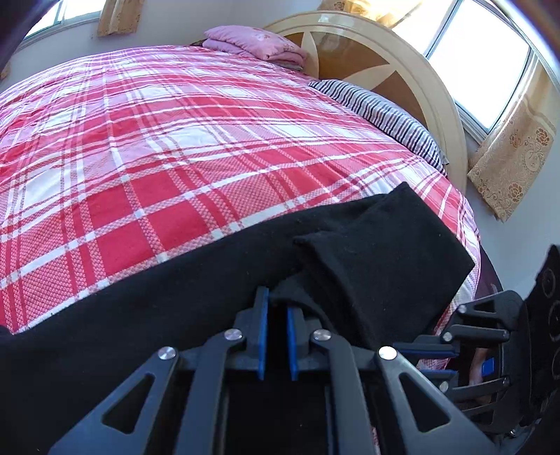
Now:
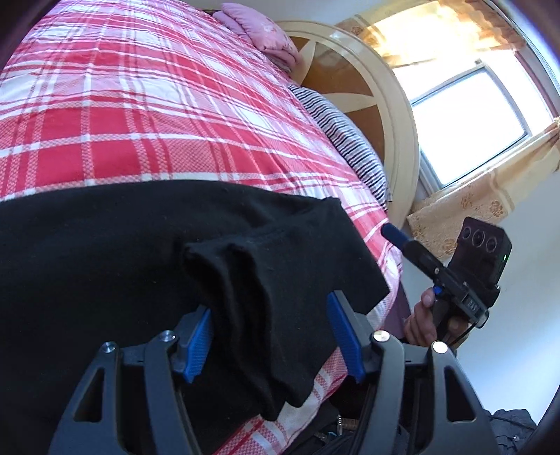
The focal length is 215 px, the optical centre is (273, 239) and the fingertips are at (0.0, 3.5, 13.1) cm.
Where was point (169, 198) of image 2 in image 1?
[248, 250]
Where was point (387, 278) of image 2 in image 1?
[469, 250]
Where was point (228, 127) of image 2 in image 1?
[274, 150]
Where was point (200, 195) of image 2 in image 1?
[276, 236]
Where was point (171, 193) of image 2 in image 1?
[247, 243]
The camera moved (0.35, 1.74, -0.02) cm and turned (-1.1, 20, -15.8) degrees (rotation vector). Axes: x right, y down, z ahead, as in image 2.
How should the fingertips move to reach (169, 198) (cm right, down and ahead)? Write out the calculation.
Same point in image 1: (248, 250)
Lens distortion: too large to triangulate
Depth: about 11.6 cm
Right of the camera: about -6.2 cm
Down from the camera: about -2.4 cm
From the fingertips = (right, down, depth) - fingertips = (-6.2, -2.4, 11.6) - (0.0, 3.5, 13.1) = (-6.2, -5.9, -1.5) cm
If I closed now, would that point be between the fingertips? no
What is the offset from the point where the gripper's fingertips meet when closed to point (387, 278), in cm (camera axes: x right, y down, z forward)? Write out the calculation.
Same point in image 1: (469, 250)
Lens distortion: too large to triangulate
Depth: about 31.4 cm
Right of the camera: about 18.8 cm
Down from the camera: about 6.5 cm
From the fingertips = (right, down, depth) - fingertips = (18.8, 6.5, 31.4) - (0.0, 3.5, 13.1) = (18.8, 3.0, 18.3) cm
If I closed now, would that point be between the fingertips? no
